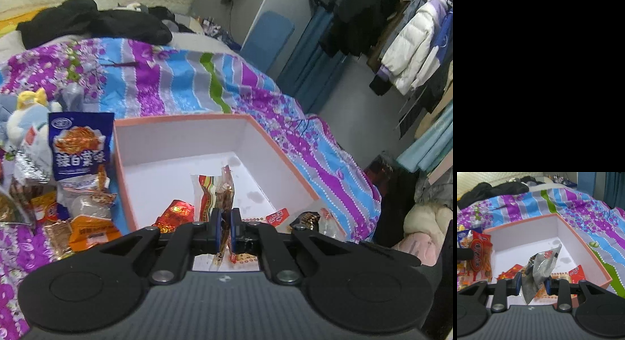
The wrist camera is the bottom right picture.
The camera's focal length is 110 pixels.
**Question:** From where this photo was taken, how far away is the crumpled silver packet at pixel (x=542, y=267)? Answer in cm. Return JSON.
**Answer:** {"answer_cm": 12.8}

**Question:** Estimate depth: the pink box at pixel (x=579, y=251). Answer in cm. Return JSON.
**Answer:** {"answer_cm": 32.5}

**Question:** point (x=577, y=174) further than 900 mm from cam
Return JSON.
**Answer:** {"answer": true}

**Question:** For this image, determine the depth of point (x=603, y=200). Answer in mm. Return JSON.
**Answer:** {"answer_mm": 1893}

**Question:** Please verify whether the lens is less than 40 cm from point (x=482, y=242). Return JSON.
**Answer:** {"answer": true}

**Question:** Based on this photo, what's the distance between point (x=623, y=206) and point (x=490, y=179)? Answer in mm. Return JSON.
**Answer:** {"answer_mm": 2394}

